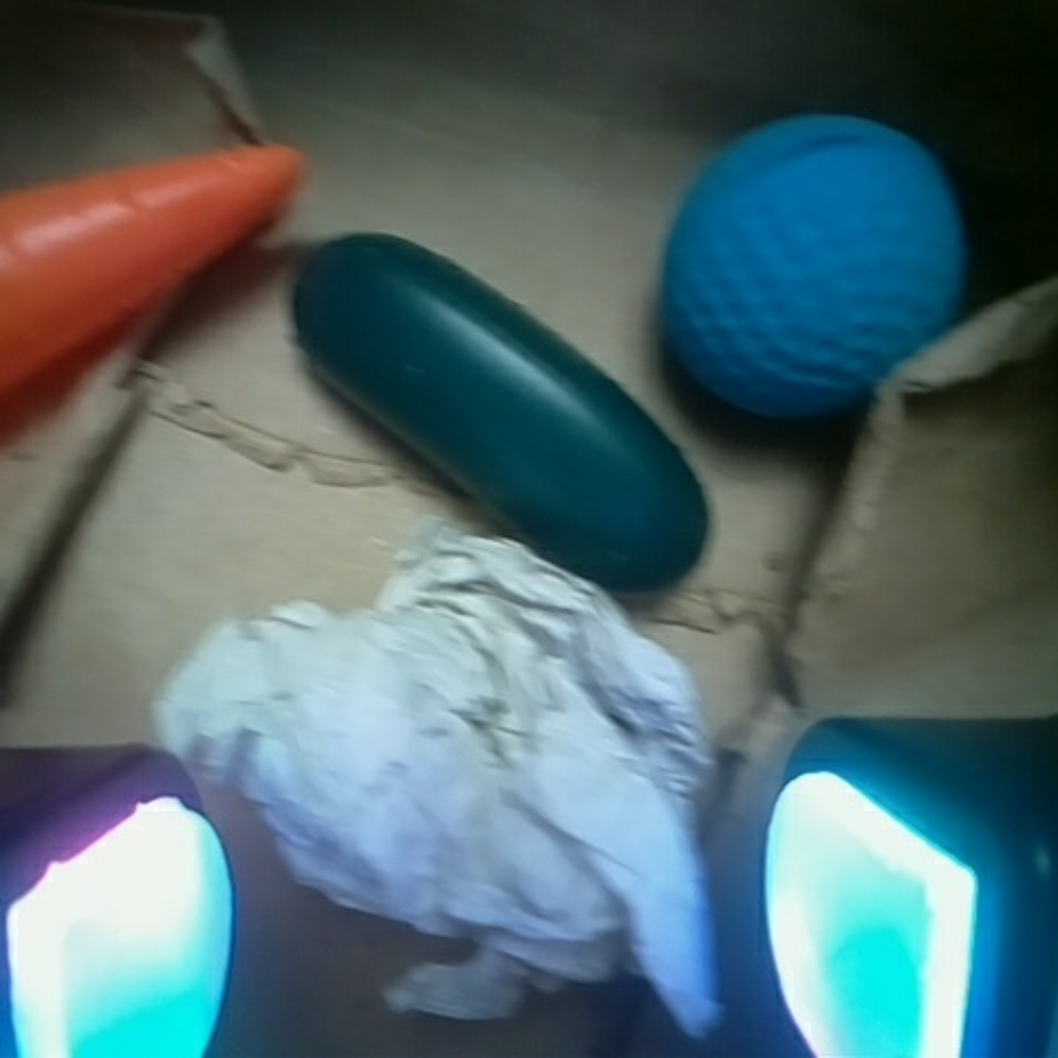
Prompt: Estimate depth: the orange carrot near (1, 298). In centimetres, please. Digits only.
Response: 9.2

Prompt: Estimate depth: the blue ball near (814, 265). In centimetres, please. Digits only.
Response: 8.3

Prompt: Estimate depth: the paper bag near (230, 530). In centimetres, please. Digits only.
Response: 10.8

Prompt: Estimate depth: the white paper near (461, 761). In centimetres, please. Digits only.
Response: 7.3

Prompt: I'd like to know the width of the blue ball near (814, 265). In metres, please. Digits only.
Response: 0.039

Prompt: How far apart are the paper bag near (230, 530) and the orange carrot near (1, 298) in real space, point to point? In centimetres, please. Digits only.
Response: 4.3

